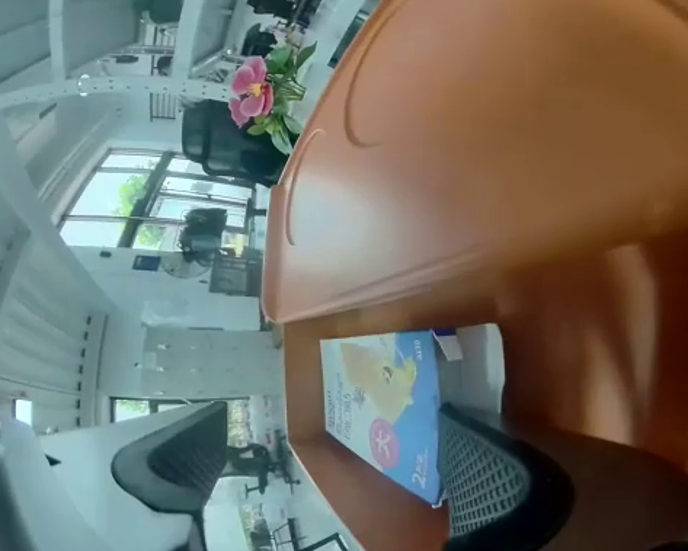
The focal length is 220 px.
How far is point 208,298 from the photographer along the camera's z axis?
2.83 meters

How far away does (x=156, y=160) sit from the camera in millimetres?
4152

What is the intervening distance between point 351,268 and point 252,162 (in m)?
1.44

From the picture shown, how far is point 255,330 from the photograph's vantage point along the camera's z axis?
9.631 ft

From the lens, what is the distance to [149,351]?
2.12m

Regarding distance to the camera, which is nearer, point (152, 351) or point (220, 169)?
point (220, 169)

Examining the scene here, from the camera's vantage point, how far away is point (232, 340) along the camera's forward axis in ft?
8.91

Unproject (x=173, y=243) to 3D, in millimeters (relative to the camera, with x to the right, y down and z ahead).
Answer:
(-3150, -657, 3484)

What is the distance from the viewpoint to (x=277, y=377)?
277.7 centimetres

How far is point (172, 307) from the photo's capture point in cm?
275.0

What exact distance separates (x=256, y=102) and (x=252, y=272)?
12.108ft

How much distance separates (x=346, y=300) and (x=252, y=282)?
12.157 feet

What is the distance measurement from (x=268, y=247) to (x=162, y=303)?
3.68 metres

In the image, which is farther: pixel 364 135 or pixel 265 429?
pixel 265 429

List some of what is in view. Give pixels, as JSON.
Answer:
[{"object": "package", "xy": [383, 413]}]

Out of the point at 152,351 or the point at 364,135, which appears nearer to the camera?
the point at 364,135

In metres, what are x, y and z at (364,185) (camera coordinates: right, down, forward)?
(0.008, -0.037, 0.088)

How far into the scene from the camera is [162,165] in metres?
4.19
